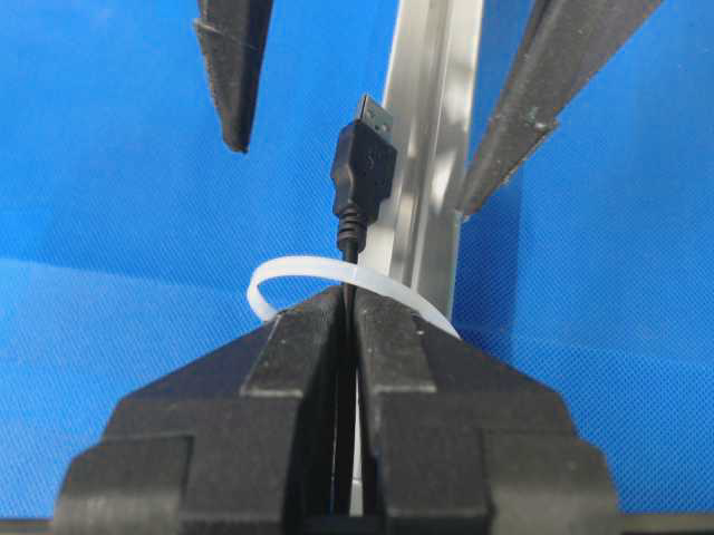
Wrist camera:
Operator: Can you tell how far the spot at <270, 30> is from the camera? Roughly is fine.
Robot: 0.29 meters
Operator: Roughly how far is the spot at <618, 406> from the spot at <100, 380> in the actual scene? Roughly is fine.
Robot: 0.16 meters
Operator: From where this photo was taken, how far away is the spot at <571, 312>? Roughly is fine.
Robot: 0.24 meters
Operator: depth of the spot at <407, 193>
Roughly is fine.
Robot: 0.22 meters
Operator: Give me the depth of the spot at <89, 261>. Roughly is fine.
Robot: 0.25 meters
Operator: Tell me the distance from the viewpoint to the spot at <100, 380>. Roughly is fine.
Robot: 0.23 meters
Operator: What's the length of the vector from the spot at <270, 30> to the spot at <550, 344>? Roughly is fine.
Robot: 0.17 meters
